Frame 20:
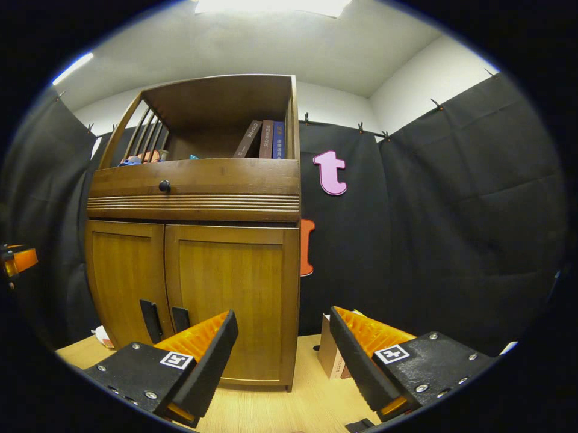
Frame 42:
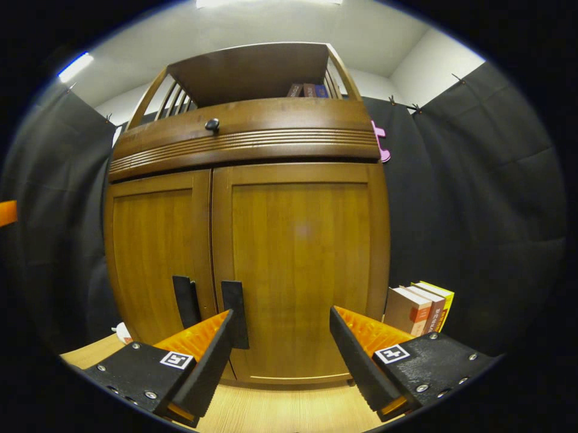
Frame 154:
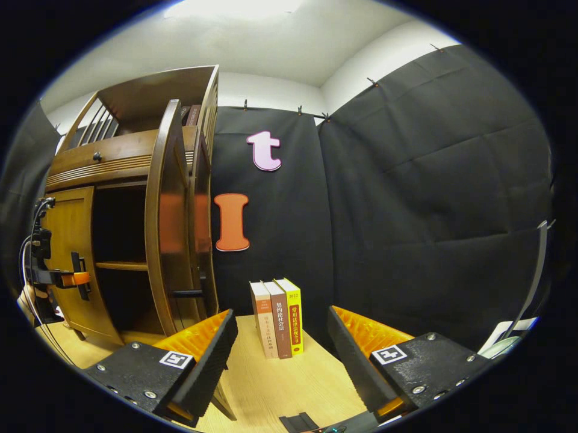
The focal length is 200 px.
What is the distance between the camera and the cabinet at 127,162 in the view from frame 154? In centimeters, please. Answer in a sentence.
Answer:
Measured from the camera, the cabinet at 127,162 in the view from frame 154 is 35 centimeters away.
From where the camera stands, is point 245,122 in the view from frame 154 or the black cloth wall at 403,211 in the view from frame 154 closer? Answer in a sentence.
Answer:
Weighing point 245,122 in the view from frame 154 against the black cloth wall at 403,211 in the view from frame 154 for camera distance, the nearer is the black cloth wall at 403,211 in the view from frame 154.
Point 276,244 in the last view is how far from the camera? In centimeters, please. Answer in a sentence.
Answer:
The scene depth at point 276,244 in the last view is 107 centimeters.
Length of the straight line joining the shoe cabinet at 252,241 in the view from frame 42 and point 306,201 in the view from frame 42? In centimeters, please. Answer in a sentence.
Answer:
The estimated distance from point 306,201 in the view from frame 42 to the shoe cabinet at 252,241 in the view from frame 42 is 11 centimeters.
